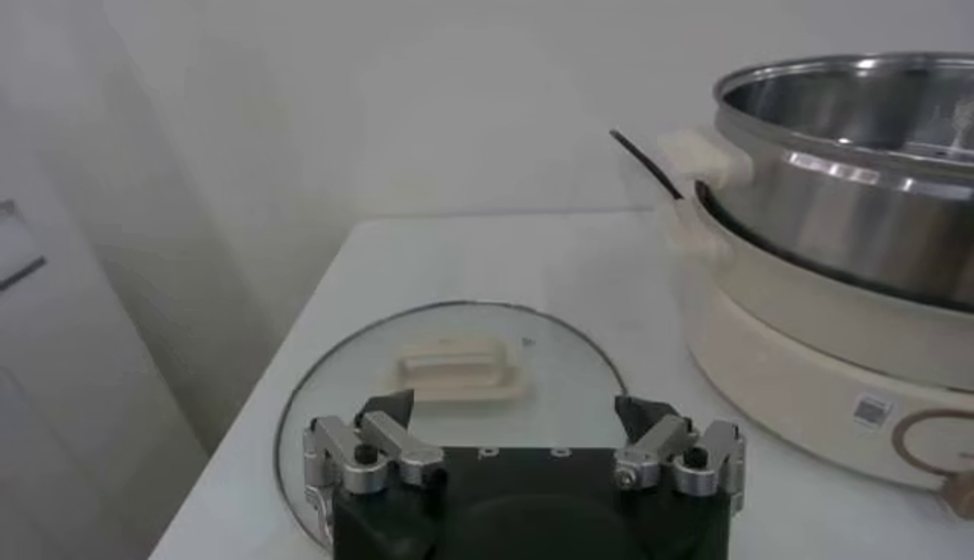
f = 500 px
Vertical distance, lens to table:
12.8 inches
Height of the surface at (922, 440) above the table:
2.2 inches
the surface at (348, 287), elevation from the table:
0.0 inches
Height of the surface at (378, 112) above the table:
5.8 inches
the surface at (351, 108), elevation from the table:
6.0 inches
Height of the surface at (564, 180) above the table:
1.8 inches
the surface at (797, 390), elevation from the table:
2.2 inches
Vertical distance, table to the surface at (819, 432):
1.2 inches
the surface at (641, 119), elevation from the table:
4.9 inches
